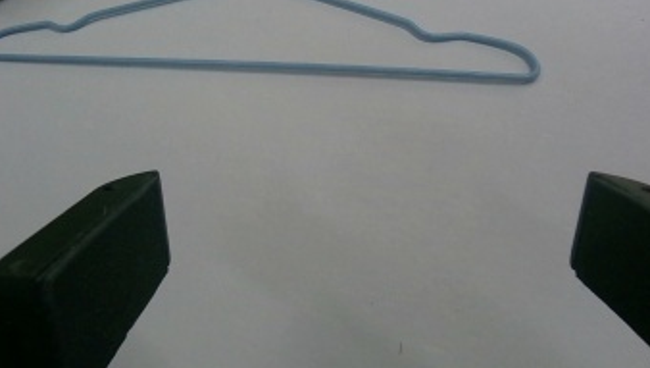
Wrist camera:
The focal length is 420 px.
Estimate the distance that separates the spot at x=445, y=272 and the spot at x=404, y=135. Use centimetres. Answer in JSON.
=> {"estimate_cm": 7.9}
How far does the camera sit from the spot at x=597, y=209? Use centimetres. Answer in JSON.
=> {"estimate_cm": 8.5}
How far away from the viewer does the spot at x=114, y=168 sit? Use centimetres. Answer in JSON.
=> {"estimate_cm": 23.7}
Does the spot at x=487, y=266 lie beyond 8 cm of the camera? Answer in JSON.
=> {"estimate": true}
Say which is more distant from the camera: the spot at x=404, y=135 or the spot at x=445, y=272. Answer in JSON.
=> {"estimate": "spot at x=404, y=135"}
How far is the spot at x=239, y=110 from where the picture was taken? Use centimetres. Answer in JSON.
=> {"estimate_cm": 25.2}
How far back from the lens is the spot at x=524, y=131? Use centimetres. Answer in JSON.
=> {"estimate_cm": 22.3}
